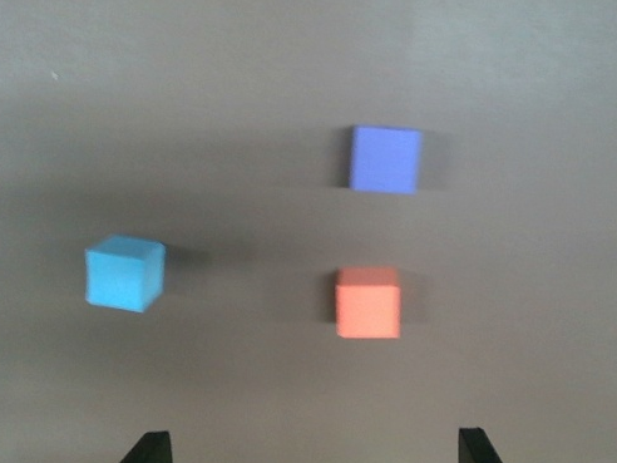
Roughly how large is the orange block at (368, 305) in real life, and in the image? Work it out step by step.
Real span ≈ 7.9 cm
Opposite edges: (368, 267), (368, 338)
Apparent span = 338 − 267 = 71 px
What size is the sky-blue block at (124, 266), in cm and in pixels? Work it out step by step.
Real span ≈ 8.2 cm
Opposite edges: (120, 309), (127, 237)
Apparent span = √((127 − 120)² + (309 − 237)²) = 72 px
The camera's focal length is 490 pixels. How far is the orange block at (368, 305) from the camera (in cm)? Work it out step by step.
Distance from the camera = focal length × real span / apparent span = 490 × 7.9 / 71 = 54.5 cm
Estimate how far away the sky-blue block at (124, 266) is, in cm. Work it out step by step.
Distance from the camera = focal length × real span / apparent span = 490 × 8.2 / 72 = 55.8 cm
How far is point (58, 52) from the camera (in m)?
0.494
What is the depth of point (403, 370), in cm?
61.3
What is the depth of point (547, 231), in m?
0.545
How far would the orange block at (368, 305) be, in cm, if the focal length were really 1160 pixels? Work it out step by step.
Distance from the camera = focal length × real span / apparent span = 1160 × 7.9 / 71 = 129.1 cm
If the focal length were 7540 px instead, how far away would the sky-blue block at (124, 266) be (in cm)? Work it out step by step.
Distance from the camera = focal length × real span / apparent span = 7540 × 8.2 / 72 = 858.7 cm
